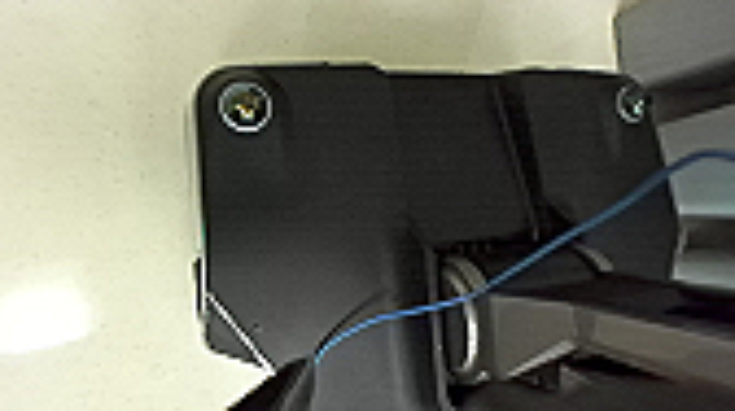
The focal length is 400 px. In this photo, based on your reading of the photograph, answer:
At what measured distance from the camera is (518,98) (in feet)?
1.785

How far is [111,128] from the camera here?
0.644 metres

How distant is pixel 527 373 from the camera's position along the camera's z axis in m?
0.344

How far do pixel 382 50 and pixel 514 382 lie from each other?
0.645m

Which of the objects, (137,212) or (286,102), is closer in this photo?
(286,102)

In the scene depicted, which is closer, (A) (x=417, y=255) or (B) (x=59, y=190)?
(A) (x=417, y=255)

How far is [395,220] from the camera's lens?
0.446m

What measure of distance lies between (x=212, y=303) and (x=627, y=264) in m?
0.528

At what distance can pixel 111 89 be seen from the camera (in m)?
0.647

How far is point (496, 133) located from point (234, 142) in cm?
35.2

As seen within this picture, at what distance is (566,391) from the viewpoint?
0.912 ft

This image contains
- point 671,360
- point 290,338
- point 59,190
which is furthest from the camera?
point 59,190

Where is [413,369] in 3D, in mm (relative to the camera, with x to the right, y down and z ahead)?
(48, 170, 411)

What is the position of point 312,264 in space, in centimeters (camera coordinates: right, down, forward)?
(-5.8, 6.3, 42.2)

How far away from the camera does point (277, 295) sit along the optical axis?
0.411m

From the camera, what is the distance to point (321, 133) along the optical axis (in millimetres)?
450

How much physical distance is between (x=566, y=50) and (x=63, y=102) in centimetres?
99.7
